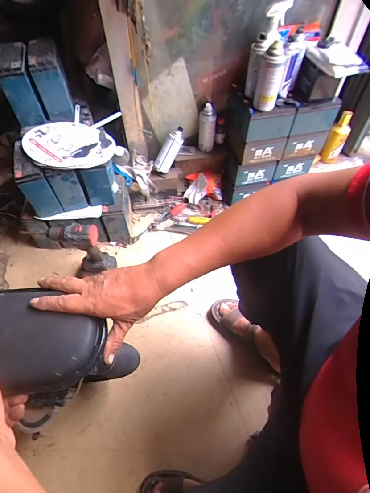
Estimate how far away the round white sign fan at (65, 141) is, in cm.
91.6
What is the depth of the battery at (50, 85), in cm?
93.7
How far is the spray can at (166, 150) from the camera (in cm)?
111.3
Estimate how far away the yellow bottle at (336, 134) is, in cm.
131.7
